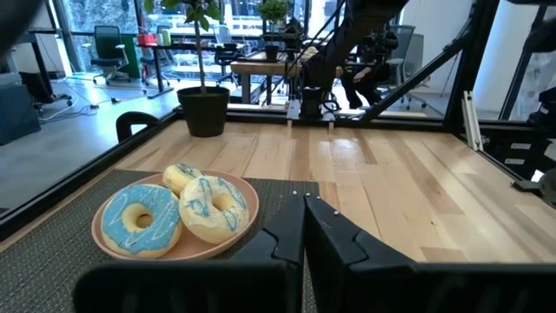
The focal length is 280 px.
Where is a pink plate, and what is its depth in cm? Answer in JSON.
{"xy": [192, 244], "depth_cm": 31.5}
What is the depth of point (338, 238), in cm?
6.9
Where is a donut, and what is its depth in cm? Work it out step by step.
Pixel: (142, 226)
Endpoints: (102, 221), (179, 221)
Size in the image = 179 − 102 = 77 px
Physical size ≈ 7.7 cm
Distance from the camera = focal length × physical size ÷ size in the image = 280 × 7.7 ÷ 77 = 28.0 cm
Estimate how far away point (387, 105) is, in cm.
70.0
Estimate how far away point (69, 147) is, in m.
2.671
